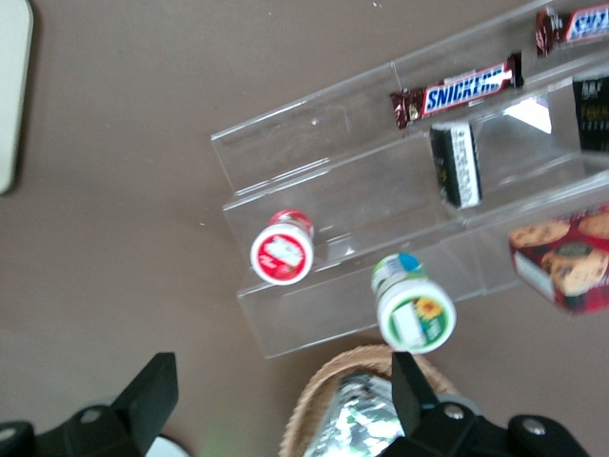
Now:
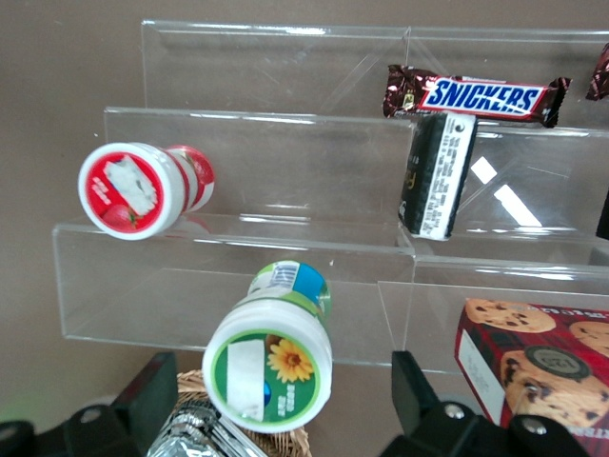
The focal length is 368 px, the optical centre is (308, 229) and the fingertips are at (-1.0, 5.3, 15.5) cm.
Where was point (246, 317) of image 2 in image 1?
[395, 296]
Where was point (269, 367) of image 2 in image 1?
[418, 315]
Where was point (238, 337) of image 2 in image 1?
[395, 307]
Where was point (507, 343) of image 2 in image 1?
[542, 252]
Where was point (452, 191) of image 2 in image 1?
[472, 172]
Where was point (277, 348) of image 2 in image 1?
[418, 304]
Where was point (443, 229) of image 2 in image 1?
[476, 196]
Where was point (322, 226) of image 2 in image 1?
[393, 223]
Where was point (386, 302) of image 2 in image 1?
[458, 255]
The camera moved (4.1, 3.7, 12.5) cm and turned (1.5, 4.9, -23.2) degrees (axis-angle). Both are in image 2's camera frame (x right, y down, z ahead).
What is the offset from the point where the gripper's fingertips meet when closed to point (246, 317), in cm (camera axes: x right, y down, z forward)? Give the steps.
Match in image 1: (395, 296)
Lens distortion: small
Without the rotation = (395, 296) rotated by (-1.5, -4.9, 23.2) degrees = (329, 327)
Shift in x = 329 - 246 = 83 px
Pixels from centre = 329 - 308 = 21 px
Depth = (focal length · move right - pixels from centre · move ahead) / shift = (368 · 4.1 - 21 · 12.5) / 83 = (1508.8 - 262.5) / 83 = 1246.3 / 83 = 15.0 cm
Right of the camera = (x - centre x) · depth / focal length = (246 - 308) · 15.0 / 368 = -2.5 cm
Down from the camera = (y - centre y) · depth / focal length = (317 - 229) · 15.0 / 368 = 3.6 cm
Offset = (right, down, depth) - fingertips = (-2.5, 3.6, 15.0) - (-1.0, 5.3, 15.5) = (-1.5, -1.7, -0.5) cm
Between the fingers? maybe
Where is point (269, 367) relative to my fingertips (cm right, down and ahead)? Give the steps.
Match in image 1: (418, 315)
Lens distortion: small
Without the rotation = (418, 315) rotated by (-1.5, -4.9, 23.2) degrees = (342, 353)
Shift in x = 342 - 269 = 73 px
Pixels from centre = 342 - 308 = 34 px
Depth = (focal length · move right - pixels from centre · move ahead) / shift = (368 · 4.1 - 34 · 12.5) / 73 = (1508.8 - 425) / 73 = 1083.8 / 73 = 14.8 cm
Right of the camera = (x - centre x) · depth / focal length = (269 - 308) · 14.8 / 368 = -1.6 cm
Down from the camera = (y - centre y) · depth / focal length = (367 - 229) · 14.8 / 368 = 5.5 cm
Offset = (right, down, depth) - fingertips = (-1.6, 5.5, 14.8) - (-1.0, 5.3, 15.5) = (-0.6, 0.2, -0.7) cm
Between the fingers? yes
